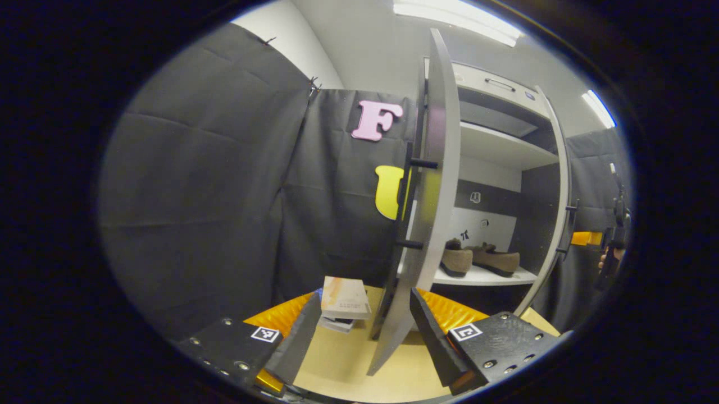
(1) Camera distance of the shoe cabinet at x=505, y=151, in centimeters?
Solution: About 44.2 centimeters from the camera.
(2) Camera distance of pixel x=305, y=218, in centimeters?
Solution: About 103.7 centimeters from the camera.
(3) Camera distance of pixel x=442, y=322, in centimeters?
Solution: About 7.9 centimeters from the camera.
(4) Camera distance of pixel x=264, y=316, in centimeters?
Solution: About 8.5 centimeters from the camera.
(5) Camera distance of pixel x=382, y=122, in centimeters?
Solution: About 98.7 centimeters from the camera.
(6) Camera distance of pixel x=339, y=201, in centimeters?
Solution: About 101.4 centimeters from the camera.
